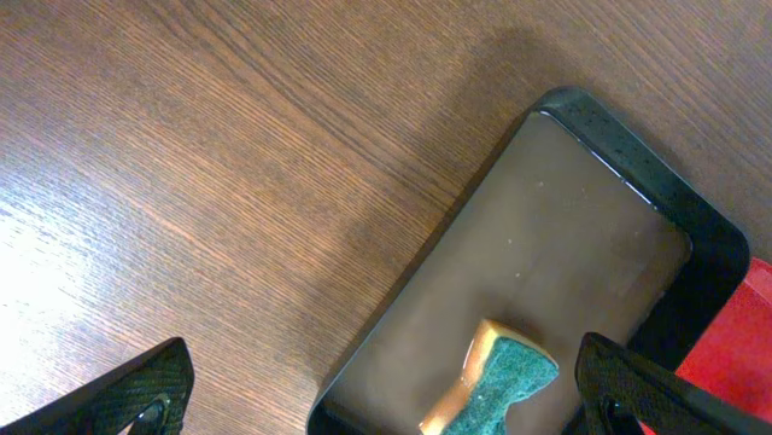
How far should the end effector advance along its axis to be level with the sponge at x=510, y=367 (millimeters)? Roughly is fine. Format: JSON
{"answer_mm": 113}
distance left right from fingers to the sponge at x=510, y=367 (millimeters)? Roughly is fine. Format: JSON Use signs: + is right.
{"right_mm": 80}
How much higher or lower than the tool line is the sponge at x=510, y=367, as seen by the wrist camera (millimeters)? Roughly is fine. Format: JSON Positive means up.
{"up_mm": -125}
